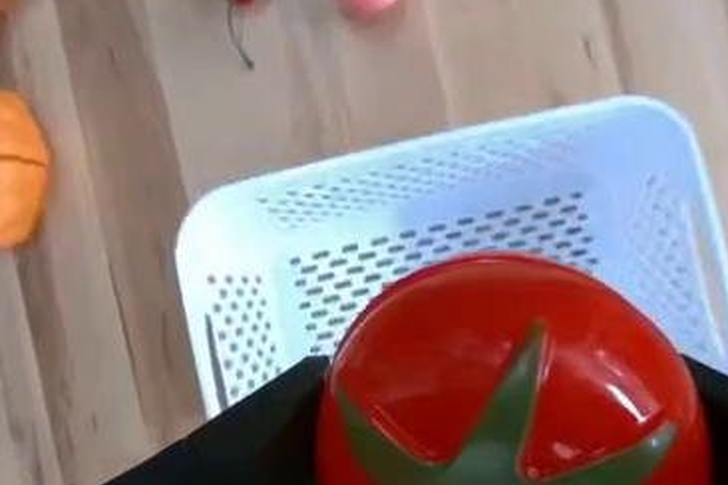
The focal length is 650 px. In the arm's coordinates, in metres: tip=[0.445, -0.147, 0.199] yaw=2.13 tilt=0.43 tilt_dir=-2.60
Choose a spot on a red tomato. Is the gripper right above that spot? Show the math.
Red tomato: pixel (512, 442)
Spot straight below the gripper: (504, 384)
Error right in the image ≈ -0.003 m
Error up in the image ≈ -0.003 m
Image right, in the arm's axes = (cos(yaw), sin(yaw)) = (cos(2.13), sin(2.13)) = (-0.531, 0.848)
Image up, in the arm's axes = (-sin(yaw), cos(yaw)) = (-0.848, -0.531)
Move = error right · image right + error up · image up = -0.003 · (-0.531, 0.848) + (-0.003) · (-0.848, -0.531) = (0.004, -0.001) m
Target = tip + move = (0.445, -0.147) + (0.004, -0.001) = (0.449, -0.148) m
Length of the move = √(0.004² + (-0.001)²) = 0.004 m
Lined up (within 0.02 m)? 0.004 < 0.02, so yes
